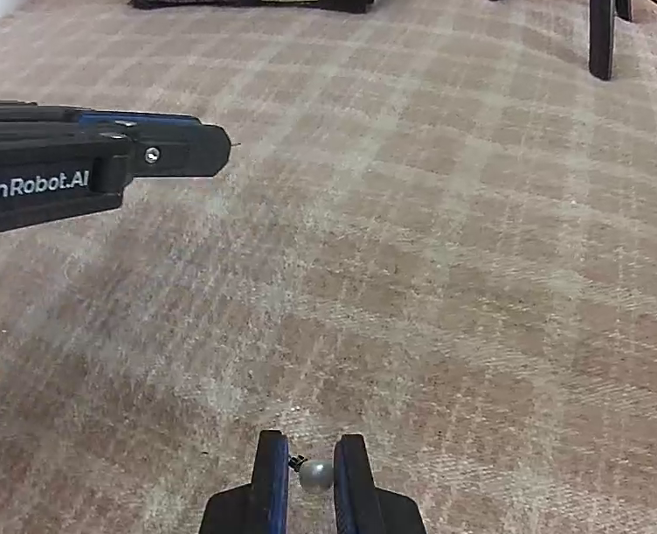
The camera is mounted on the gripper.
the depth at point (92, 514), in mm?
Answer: Roughly 137 mm from the viewpoint.
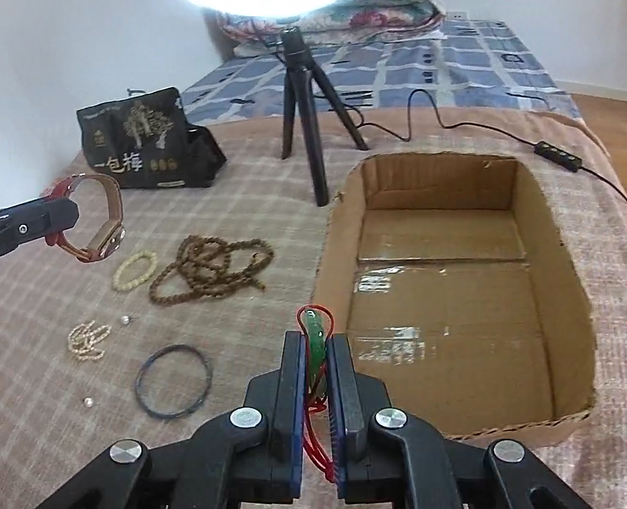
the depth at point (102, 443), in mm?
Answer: Roughly 253 mm from the viewpoint.
